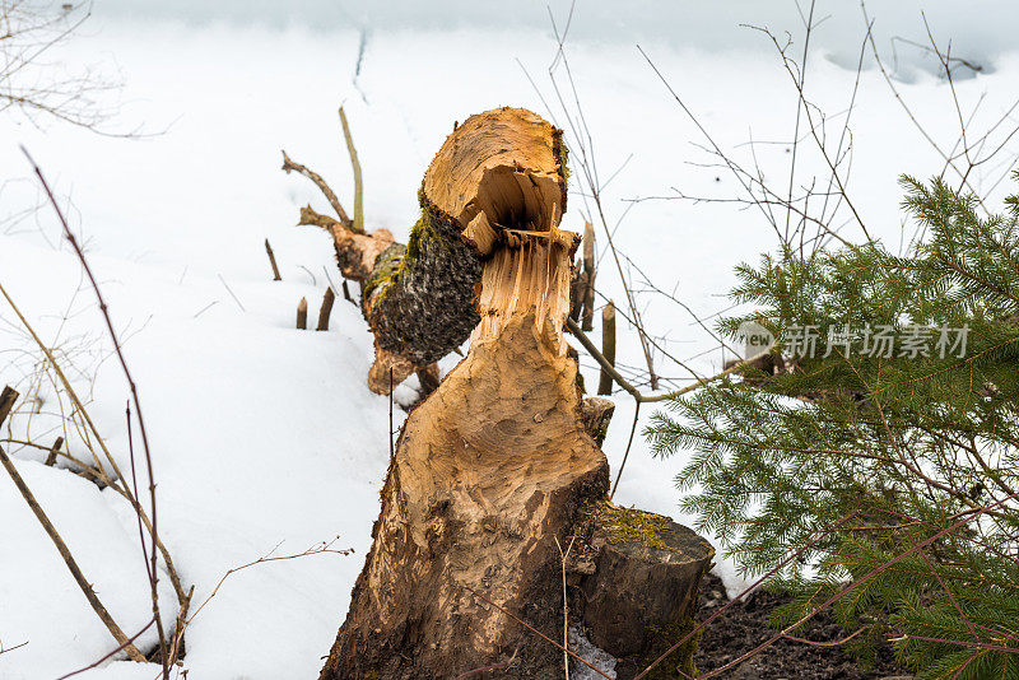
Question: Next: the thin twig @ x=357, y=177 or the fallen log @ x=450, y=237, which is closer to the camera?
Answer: fallen log

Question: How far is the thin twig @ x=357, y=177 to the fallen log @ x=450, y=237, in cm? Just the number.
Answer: 96

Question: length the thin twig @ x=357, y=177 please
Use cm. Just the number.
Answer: 29

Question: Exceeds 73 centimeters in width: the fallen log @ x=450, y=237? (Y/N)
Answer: N.

